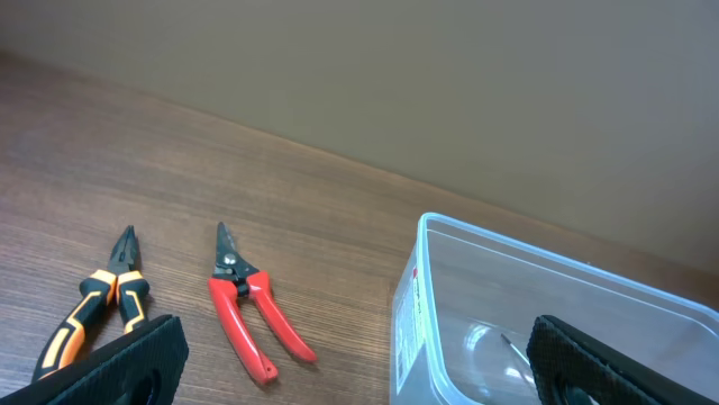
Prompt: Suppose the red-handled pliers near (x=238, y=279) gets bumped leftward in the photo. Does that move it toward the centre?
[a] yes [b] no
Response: [b] no

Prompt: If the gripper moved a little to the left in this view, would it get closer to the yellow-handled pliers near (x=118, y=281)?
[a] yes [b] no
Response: [a] yes

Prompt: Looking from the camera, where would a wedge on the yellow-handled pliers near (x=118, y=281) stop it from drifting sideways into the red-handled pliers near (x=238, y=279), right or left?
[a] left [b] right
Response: [b] right

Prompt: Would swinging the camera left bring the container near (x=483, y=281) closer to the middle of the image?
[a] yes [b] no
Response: [b] no

